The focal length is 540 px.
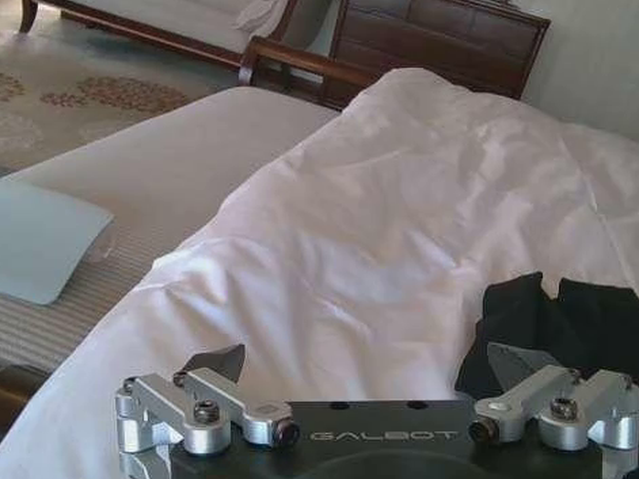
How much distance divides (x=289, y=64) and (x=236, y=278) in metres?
1.50

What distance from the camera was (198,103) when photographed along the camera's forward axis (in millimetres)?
1470

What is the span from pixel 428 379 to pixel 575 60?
350.2 centimetres

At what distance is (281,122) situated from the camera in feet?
4.92

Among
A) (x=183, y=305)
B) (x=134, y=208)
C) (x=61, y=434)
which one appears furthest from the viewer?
(x=134, y=208)

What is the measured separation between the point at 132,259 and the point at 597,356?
23.45 inches

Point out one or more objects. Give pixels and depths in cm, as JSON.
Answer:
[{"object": "shirt", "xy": [635, 349], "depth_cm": 49.5}]

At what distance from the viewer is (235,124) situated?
1394 millimetres

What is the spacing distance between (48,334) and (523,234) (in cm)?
58.2

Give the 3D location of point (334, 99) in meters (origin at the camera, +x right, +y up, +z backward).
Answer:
(0.091, 0.835, -3.187)

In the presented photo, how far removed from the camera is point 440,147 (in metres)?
0.96

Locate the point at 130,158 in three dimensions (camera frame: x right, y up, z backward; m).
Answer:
(-0.368, 0.159, -1.056)

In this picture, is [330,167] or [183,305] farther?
[330,167]

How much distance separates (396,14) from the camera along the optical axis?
3010 mm

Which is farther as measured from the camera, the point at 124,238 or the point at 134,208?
the point at 134,208

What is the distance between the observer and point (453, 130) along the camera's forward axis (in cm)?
115.9

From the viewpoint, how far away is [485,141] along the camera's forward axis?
1109mm

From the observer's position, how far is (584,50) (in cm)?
326.3
